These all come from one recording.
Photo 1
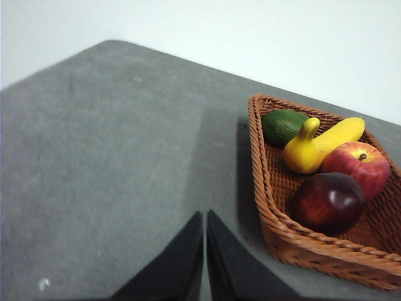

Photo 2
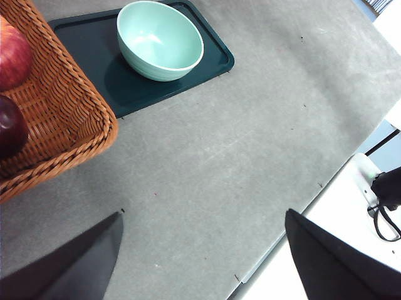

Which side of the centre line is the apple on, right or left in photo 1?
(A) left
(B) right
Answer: B
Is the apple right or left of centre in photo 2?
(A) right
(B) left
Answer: B
